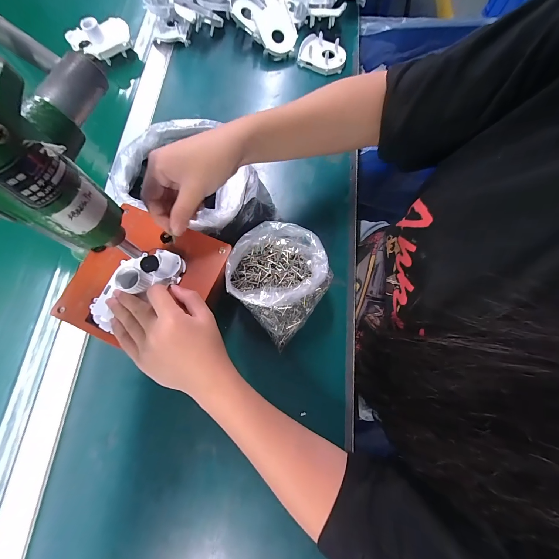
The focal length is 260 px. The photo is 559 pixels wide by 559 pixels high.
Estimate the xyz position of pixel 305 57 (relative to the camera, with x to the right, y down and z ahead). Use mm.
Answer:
(46, -393, 465)

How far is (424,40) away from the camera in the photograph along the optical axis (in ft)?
2.349

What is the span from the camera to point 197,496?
29.9 cm

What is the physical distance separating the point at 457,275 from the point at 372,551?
23.4cm

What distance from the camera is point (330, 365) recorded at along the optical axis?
0.329m

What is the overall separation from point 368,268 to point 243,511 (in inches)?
13.36

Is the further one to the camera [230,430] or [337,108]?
[337,108]

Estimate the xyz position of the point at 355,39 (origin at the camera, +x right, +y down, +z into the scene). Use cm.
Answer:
(14.4, -45.6, 50.0)

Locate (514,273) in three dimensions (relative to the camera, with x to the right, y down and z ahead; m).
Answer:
(0.159, -0.004, 0.177)

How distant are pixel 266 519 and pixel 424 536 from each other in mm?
178

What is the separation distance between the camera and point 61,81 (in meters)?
0.170

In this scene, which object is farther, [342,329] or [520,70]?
[342,329]

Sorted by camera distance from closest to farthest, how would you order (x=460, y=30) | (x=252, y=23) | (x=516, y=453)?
(x=516, y=453), (x=252, y=23), (x=460, y=30)

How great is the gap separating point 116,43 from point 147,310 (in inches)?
20.10

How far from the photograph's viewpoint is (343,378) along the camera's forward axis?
320mm

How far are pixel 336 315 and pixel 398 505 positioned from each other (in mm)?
192

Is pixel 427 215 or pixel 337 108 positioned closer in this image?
pixel 427 215

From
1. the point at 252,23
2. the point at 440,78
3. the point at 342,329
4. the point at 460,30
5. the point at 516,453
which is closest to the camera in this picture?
the point at 516,453

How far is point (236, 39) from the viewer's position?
19.21 inches

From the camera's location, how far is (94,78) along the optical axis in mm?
178

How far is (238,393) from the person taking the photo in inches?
9.89

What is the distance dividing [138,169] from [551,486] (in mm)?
473

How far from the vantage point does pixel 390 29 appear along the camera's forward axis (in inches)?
27.11
